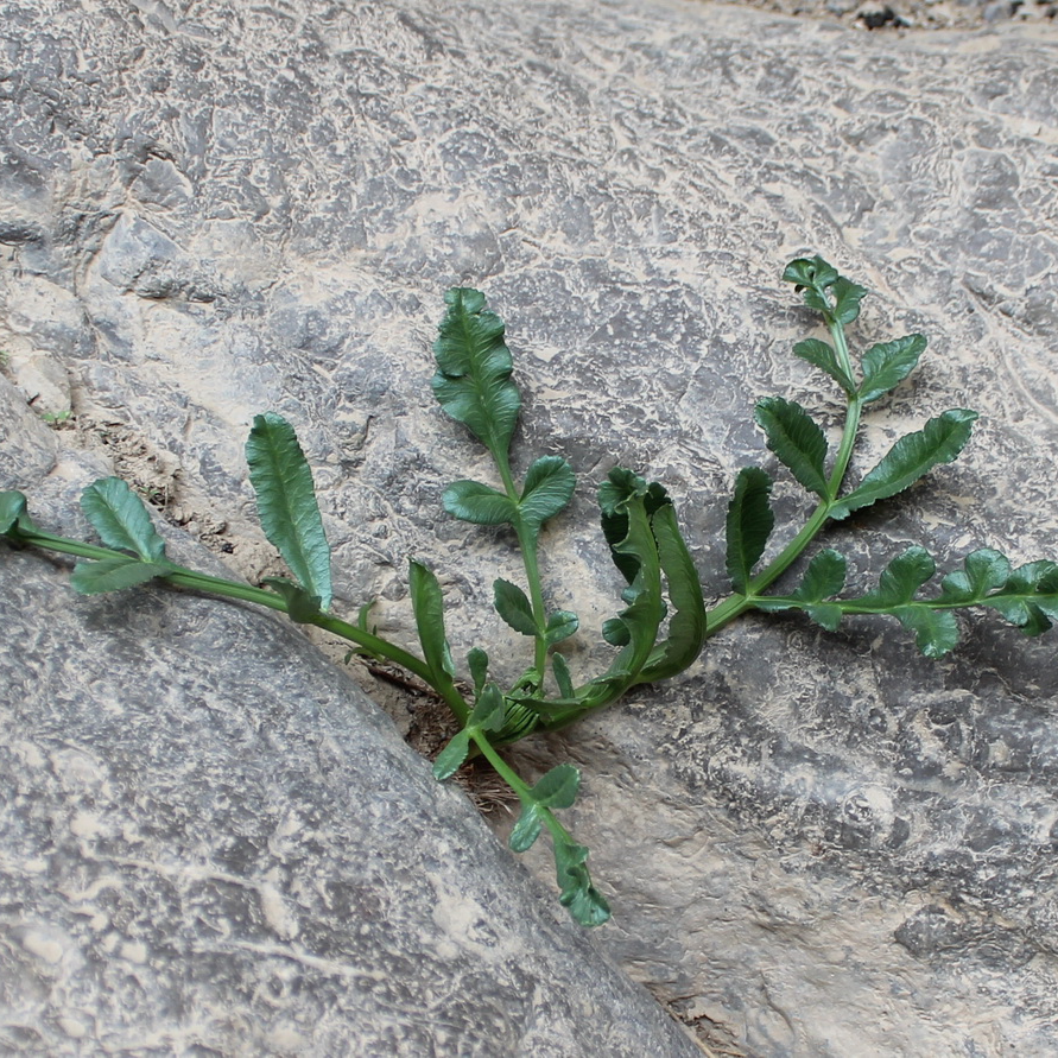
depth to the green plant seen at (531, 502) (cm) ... 38.9
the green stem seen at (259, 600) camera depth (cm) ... 36.2
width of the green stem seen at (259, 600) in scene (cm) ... 0.4
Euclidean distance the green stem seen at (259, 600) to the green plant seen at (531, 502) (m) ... 0.071
